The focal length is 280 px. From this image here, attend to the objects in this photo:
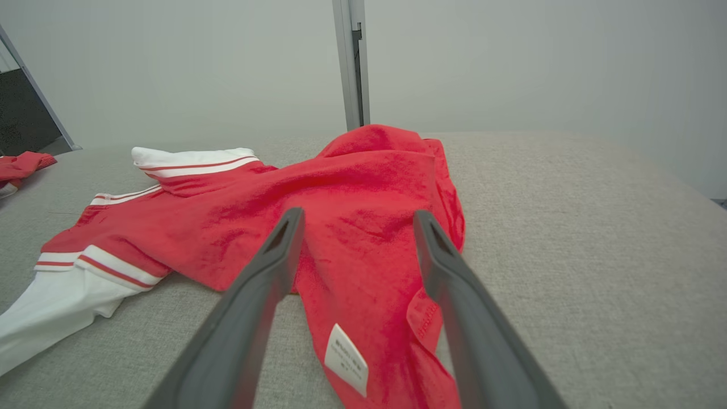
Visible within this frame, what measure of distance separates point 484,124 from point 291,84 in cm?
49.5

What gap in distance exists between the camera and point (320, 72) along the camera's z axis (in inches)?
26.39

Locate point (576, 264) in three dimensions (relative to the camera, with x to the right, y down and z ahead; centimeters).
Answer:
(15.9, 4.8, 20.1)

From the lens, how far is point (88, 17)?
0.663 m

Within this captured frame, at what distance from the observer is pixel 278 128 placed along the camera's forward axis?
2.527 feet

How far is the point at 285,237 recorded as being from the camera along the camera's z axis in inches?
3.52

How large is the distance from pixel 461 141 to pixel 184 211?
0.346 metres

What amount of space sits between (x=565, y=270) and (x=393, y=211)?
0.438 feet

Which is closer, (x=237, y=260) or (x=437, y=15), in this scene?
(x=237, y=260)

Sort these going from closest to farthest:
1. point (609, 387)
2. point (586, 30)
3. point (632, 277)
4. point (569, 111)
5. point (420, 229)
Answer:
1. point (420, 229)
2. point (609, 387)
3. point (632, 277)
4. point (586, 30)
5. point (569, 111)

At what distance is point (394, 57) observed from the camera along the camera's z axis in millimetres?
634

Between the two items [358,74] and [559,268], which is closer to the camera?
[559,268]

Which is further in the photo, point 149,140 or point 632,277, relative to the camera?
point 149,140

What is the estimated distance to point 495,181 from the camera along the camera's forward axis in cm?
29.4

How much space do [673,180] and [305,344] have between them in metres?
0.407

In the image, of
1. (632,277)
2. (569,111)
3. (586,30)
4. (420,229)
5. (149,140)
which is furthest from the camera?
(149,140)

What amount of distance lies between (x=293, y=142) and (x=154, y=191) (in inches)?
7.47

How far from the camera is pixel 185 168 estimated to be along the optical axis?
308 mm

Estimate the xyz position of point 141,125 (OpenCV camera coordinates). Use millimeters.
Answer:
(-676, -230, 830)

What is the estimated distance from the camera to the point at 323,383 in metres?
0.155

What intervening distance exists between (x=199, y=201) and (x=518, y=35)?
67.5cm

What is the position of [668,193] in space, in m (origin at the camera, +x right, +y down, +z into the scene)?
(0.308, -0.006, 0.264)

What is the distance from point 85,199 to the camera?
0.330 metres
